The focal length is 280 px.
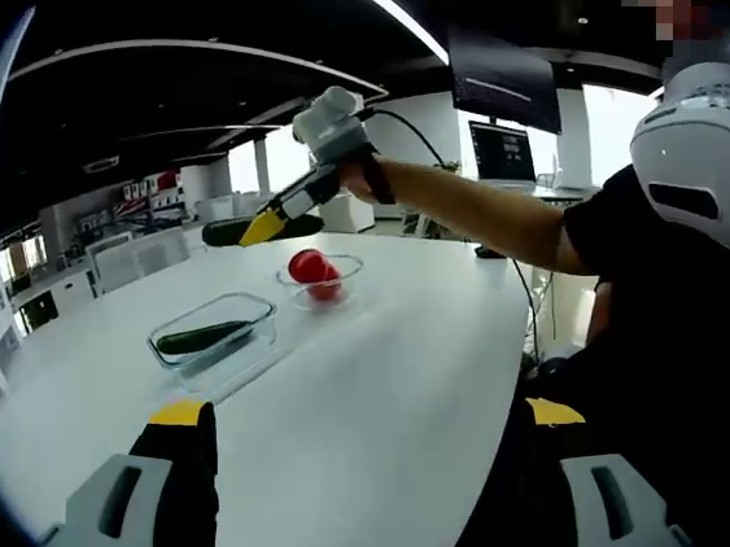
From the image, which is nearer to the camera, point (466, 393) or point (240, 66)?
point (466, 393)

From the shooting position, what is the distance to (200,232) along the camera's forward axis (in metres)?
2.121

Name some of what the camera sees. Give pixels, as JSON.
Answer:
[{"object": "clear rectangular glass container", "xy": [217, 342]}, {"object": "clear round glass bowl", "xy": [320, 280]}]

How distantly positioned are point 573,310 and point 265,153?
238.52 inches

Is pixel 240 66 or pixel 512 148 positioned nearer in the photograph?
pixel 512 148

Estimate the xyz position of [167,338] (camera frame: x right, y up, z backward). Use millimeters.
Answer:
(-275, -92, -302)

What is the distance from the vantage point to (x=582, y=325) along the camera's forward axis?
57.31 inches

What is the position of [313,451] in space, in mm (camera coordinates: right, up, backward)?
(-48, -164, -212)

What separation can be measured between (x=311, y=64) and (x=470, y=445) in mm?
3793

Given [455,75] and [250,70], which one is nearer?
[455,75]

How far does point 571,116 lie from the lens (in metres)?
2.871

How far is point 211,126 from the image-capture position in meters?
4.295

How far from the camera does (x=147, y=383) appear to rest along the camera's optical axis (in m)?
0.287

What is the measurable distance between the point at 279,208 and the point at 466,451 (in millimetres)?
310

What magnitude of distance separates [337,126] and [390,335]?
0.287m

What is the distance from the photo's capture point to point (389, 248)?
83.6 centimetres

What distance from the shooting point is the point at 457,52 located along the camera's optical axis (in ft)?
2.041

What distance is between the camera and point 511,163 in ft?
2.829
